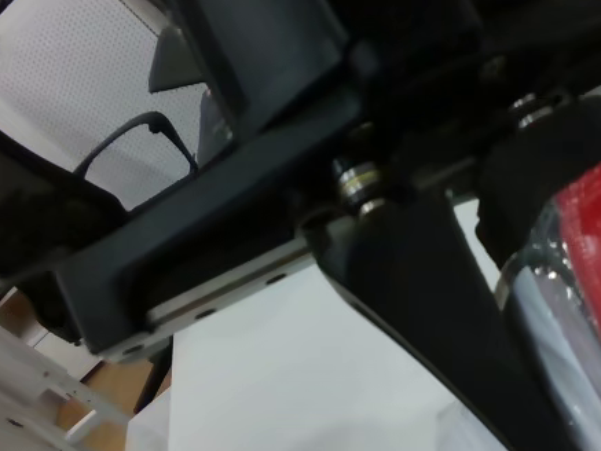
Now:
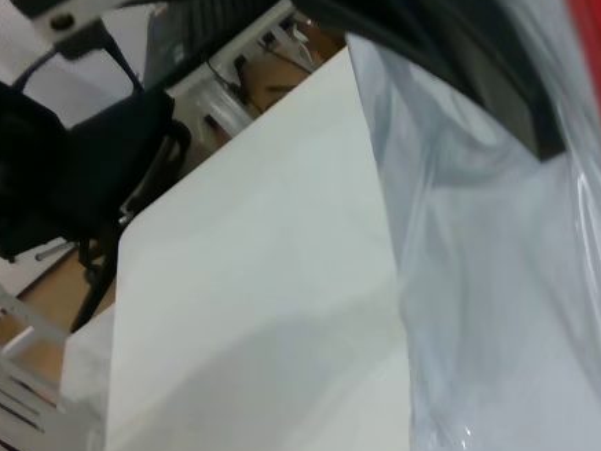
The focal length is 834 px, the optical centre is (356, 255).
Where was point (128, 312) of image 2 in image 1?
[185, 401]
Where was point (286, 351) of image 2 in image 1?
[351, 442]
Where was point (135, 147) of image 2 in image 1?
hidden
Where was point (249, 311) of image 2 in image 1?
[310, 398]
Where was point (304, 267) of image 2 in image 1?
[366, 350]
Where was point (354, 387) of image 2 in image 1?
out of view
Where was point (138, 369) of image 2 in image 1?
out of view
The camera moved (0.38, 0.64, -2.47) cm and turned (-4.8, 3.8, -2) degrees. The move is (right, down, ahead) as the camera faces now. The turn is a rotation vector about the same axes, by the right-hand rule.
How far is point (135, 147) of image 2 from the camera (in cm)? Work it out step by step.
Same point in image 1: hidden, so can't triangulate
Estimated depth ~ 177.9 cm
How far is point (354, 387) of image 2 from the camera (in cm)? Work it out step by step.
Same point in image 1: out of view, so can't triangulate
Estimated depth ~ 38.8 cm
